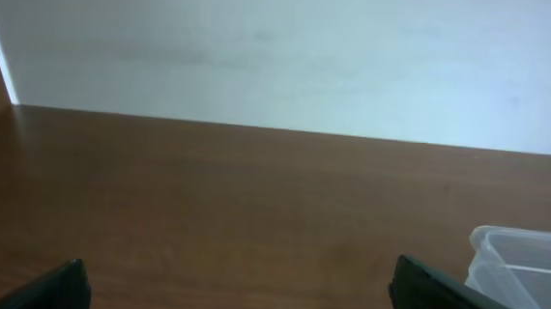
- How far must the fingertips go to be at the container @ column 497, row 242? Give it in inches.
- 9.4 inches
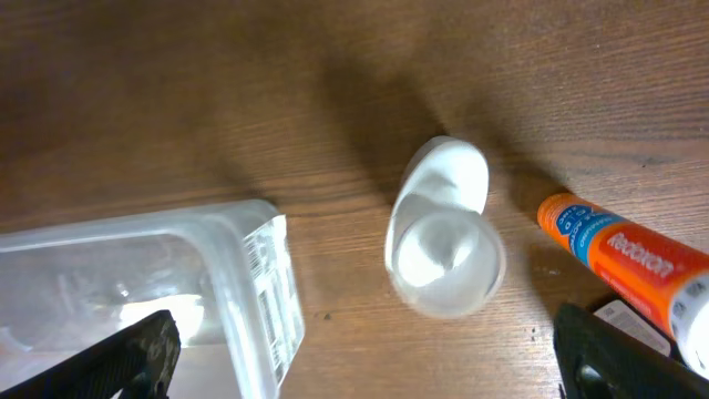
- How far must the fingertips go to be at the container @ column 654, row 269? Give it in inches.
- 4.0 inches
